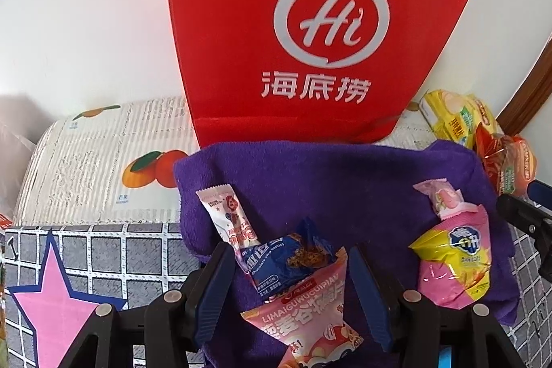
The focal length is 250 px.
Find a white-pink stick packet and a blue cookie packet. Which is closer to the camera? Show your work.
White-pink stick packet: pixel (225, 219), depth ≈ 18.3 cm
Blue cookie packet: pixel (284, 261), depth ≈ 15.4 cm
Comparison: 15.4 < 18.3
Answer: blue cookie packet
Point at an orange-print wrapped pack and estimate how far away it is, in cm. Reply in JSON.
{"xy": [102, 171], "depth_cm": 22.4}
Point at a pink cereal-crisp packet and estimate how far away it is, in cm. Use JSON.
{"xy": [308, 332], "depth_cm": 12.9}
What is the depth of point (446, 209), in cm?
21.6
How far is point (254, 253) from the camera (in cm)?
16.5
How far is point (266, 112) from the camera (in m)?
0.223
